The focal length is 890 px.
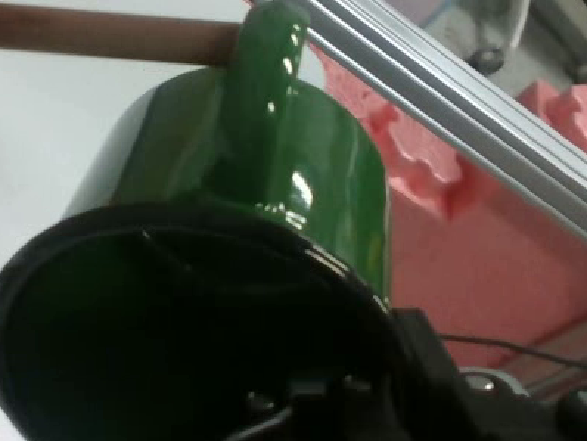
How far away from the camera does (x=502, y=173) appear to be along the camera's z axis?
41.10 inches

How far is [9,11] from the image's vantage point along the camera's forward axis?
0.169 metres

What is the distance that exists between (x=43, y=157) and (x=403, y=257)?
76.9 cm

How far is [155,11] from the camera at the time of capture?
0.641 m

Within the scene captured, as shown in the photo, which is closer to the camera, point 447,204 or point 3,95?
point 3,95

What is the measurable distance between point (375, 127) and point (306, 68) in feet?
1.477

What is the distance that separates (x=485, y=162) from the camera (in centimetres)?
103.8

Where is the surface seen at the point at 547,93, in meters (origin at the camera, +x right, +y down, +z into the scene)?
(0.321, -0.162, 1.153)

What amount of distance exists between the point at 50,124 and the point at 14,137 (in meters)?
0.027

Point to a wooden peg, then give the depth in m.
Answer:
(99, 34), 0.166 m

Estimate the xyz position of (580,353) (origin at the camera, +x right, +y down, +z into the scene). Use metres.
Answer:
(0.390, 0.181, 1.261)

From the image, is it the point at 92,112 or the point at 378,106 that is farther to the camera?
the point at 378,106

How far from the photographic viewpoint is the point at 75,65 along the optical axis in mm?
568

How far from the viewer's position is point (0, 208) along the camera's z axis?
19.01 inches

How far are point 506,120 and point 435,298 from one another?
345mm

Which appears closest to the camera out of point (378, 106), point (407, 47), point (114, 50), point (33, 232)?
point (114, 50)

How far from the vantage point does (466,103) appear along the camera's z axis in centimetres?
98.8

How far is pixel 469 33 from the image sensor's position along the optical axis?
223.9 centimetres

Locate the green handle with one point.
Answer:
(261,101)
